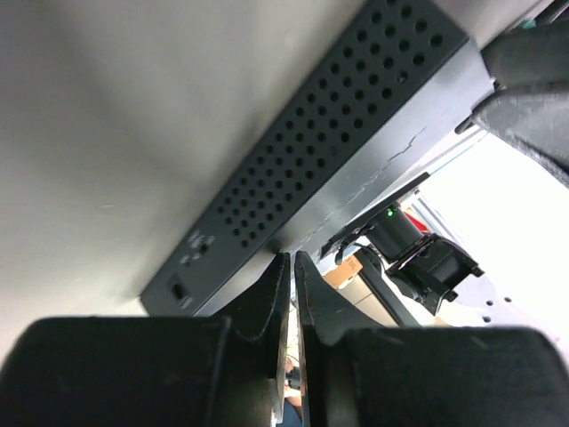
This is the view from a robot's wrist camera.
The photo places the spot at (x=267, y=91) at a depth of 88 mm.
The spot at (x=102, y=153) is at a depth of 70 mm.
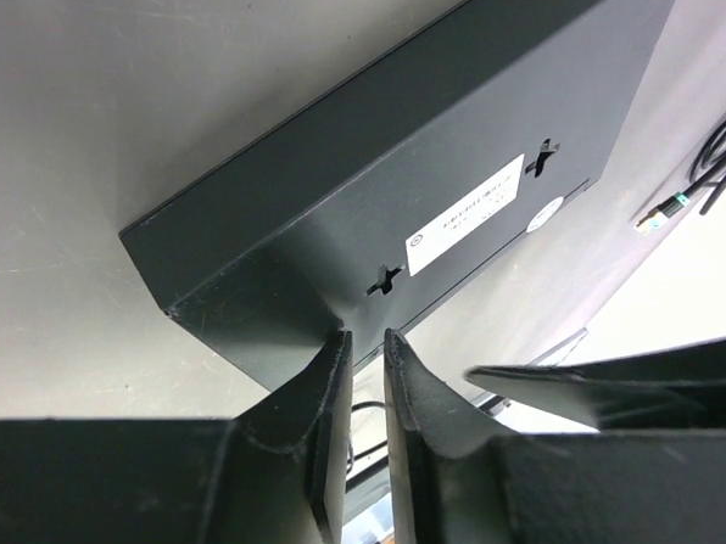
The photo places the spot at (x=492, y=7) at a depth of 116 mm.
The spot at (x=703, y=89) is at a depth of 291 mm.
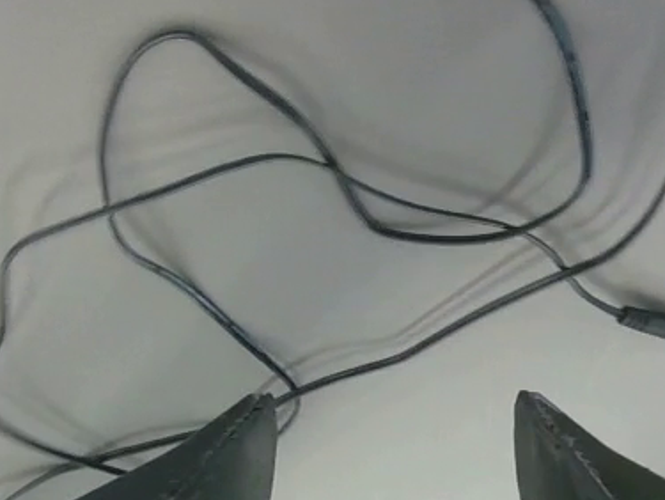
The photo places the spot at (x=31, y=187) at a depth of 226 mm.
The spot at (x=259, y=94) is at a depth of 204 mm.
